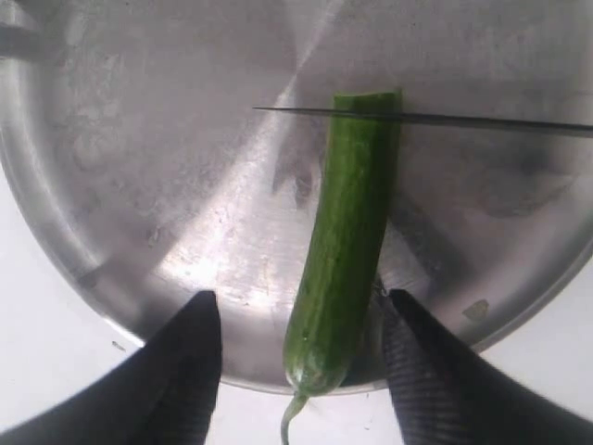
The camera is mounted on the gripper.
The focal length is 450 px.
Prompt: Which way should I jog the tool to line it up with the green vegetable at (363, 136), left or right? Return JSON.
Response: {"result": "right"}

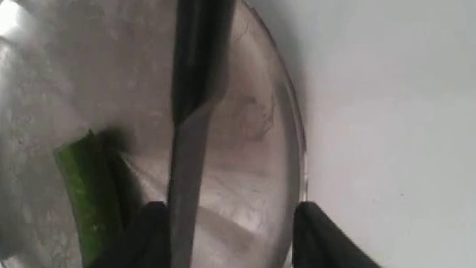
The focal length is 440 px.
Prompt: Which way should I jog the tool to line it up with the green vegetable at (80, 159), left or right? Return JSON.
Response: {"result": "left"}

